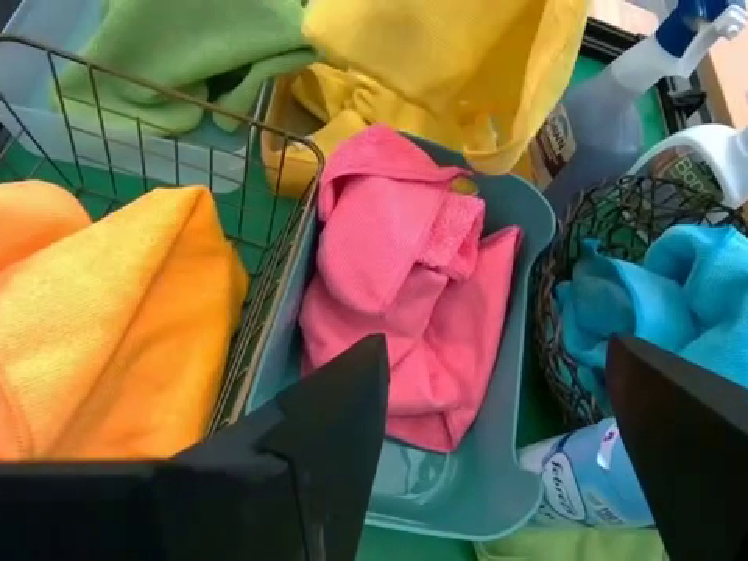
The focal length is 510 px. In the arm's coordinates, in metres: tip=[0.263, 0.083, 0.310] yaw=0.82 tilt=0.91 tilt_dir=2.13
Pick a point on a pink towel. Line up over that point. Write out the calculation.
Pink towel: pixel (410, 282)
Where the gripper would land: (331, 506)
Gap right in the picture ≈ 0.030 m
Gap up in the picture ≈ 0.142 m
Picture right, in the arm's axes = (cos(yaw), sin(yaw)) = (cos(0.82), sin(0.82)) = (0.682, 0.731)
Picture up, in the arm's axes = (-sin(yaw), cos(yaw)) = (-0.731, 0.682)
Move = gap right · picture right + gap up · picture up = 0.030 · (0.682, 0.731) + 0.142 · (-0.731, 0.682) = (-0.083, 0.119) m
Target = tip + move = (0.263, 0.083) + (-0.083, 0.119) = (0.180, 0.202) m
Distance to move = √((-0.083)² + 0.119²) = 0.145 m
Lined up already (within 0.02 m)? 0.145 ≥ 0.02, so no
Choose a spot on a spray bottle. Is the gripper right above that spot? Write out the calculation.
Spray bottle: pixel (586, 147)
Where the gripper would land: (331, 506)
Gap right in the picture ≈ 0.191 m
Gap up in the picture ≈ 0.308 m
Picture right, in the arm's axes = (cos(yaw), sin(yaw)) = (cos(0.82), sin(0.82)) = (0.682, 0.731)
Picture up, in the arm's axes = (-sin(yaw), cos(yaw)) = (-0.731, 0.682)
Move = gap right · picture right + gap up · picture up = 0.191 · (0.682, 0.731) + 0.308 · (-0.731, 0.682) = (-0.095, 0.350) m
Target = tip + move = (0.263, 0.083) + (-0.095, 0.350) = (0.168, 0.433) m
Distance to move = √((-0.095)² + 0.350²) = 0.363 m
Lined up (within 0.02 m)? 0.363 ≥ 0.02, so no
